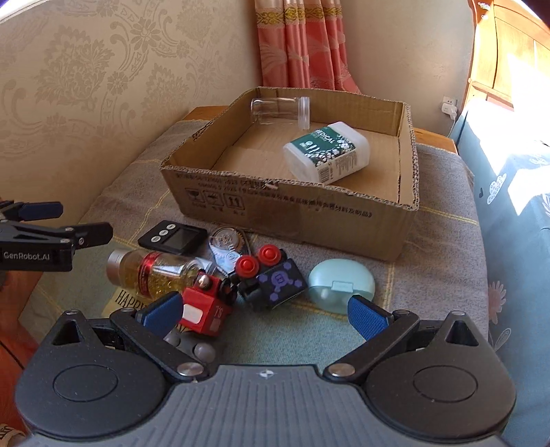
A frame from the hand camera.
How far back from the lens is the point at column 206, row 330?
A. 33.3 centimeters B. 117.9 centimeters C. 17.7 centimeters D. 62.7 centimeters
C. 17.7 centimeters
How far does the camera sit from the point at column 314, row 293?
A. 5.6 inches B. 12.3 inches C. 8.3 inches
C. 8.3 inches
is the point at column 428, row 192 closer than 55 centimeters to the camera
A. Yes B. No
A. Yes
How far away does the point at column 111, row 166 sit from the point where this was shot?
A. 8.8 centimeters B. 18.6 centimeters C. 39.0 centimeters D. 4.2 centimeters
C. 39.0 centimeters
